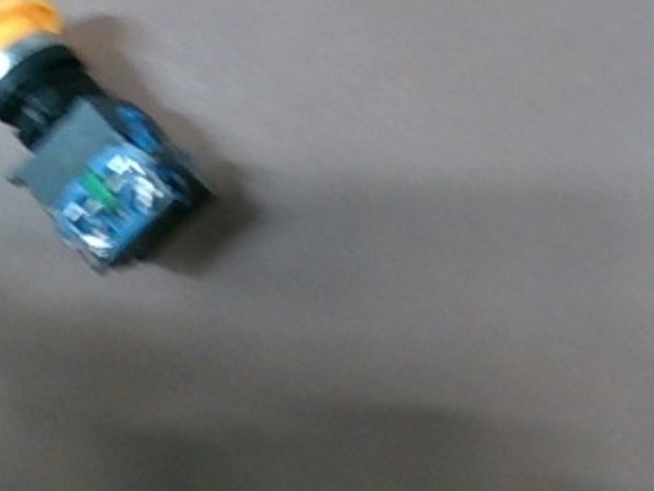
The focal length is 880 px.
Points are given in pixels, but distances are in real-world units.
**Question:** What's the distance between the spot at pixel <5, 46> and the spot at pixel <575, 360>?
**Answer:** 182 mm

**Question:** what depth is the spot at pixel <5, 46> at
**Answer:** 257 mm

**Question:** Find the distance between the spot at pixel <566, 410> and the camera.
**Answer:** 236 mm

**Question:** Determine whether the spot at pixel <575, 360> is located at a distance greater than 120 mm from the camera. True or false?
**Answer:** true

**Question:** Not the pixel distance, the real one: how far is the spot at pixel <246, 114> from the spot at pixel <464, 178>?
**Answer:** 69 mm

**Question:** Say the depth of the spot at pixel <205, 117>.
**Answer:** 269 mm

